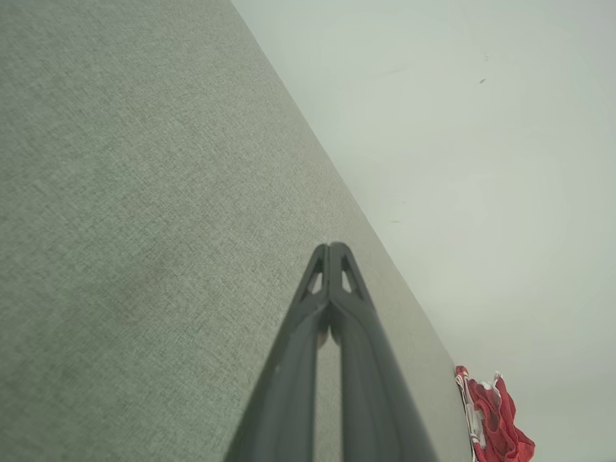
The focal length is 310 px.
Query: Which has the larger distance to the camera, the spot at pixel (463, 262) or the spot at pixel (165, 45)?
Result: spot at pixel (463, 262)
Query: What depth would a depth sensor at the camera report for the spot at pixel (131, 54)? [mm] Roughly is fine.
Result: 206
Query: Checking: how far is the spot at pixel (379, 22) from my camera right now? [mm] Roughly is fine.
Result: 496
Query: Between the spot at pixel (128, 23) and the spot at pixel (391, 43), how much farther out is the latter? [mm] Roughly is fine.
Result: 291
